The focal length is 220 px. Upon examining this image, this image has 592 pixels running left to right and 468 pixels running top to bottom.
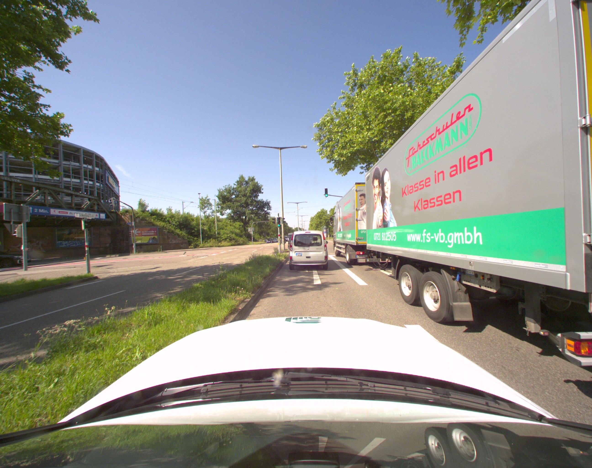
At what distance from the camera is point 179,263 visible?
54.0ft

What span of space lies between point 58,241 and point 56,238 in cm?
50

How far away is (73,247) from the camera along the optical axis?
31.6 m

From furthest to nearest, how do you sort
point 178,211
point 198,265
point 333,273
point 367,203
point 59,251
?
point 178,211
point 59,251
point 198,265
point 333,273
point 367,203

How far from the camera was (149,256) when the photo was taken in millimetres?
25297

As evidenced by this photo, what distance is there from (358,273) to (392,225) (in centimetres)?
373

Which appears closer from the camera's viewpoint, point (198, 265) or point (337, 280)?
point (337, 280)

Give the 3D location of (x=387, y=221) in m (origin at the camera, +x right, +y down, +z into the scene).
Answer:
(2.27, -0.28, 5.80)

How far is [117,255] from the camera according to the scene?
92.3 ft

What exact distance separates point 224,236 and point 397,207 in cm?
4617

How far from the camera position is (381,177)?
20.3ft

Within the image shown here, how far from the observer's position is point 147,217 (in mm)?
38019

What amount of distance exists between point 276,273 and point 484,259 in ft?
23.6

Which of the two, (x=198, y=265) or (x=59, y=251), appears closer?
(x=198, y=265)

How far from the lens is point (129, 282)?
921 cm

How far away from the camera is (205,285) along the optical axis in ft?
19.4

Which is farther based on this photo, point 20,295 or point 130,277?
point 130,277

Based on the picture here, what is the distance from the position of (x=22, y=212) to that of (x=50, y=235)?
21551 mm

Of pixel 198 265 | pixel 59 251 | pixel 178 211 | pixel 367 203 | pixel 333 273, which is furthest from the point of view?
pixel 178 211

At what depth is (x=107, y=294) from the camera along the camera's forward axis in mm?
7097

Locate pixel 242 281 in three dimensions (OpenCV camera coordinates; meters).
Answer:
(-1.60, 1.33, 6.11)

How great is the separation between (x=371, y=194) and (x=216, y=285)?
5.38 meters

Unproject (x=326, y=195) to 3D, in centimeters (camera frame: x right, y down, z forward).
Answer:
(258, -357, 2144)
